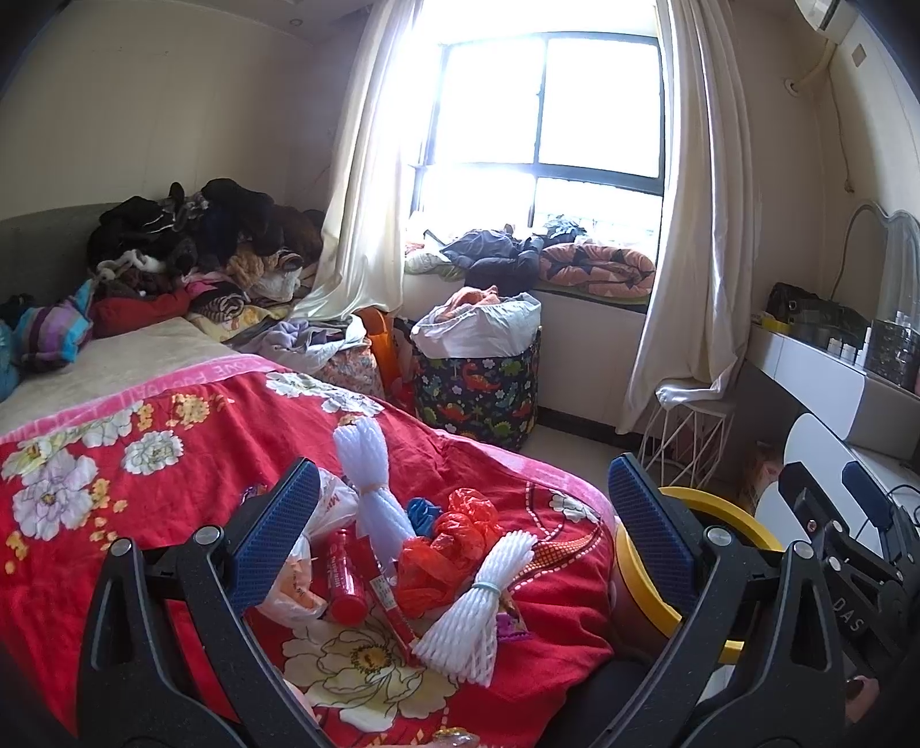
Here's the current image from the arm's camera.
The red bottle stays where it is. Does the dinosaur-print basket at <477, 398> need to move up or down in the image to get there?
down
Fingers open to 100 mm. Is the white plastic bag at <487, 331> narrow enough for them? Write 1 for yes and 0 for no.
0
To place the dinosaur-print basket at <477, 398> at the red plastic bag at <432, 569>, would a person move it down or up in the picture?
down
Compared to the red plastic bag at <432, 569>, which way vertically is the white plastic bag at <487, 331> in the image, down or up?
up
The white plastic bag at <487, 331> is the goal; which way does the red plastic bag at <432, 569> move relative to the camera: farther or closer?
farther
